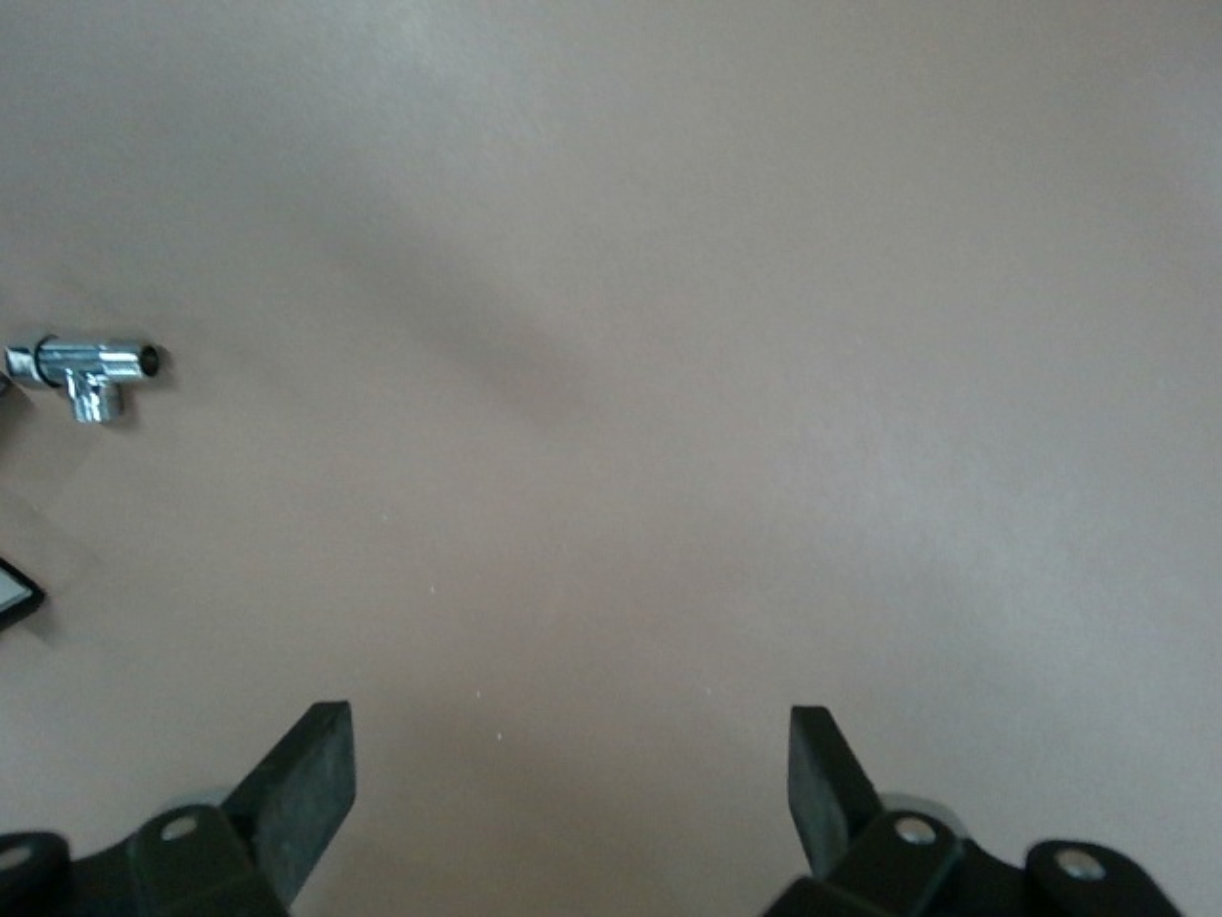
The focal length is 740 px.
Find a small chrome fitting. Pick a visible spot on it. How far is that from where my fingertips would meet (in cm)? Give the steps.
Where the fingertips would meet: at (570, 746), depth ≈ 16.4 cm
Small chrome fitting: at (86, 371), depth ≈ 32.9 cm
Forward = object depth - fingertip depth = 32.9 - 16.4 = 16.5 cm
Right of the fingertips ≈ -22.7 cm
Down from the fingertips ≈ -10.5 cm
Distance = √(forward² + right² + down²) = √(16.5² + (-22.7)² + (-10.5)²) = 30.0 cm
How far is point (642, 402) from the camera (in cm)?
34.1
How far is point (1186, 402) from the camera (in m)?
0.33
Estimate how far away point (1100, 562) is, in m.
0.35
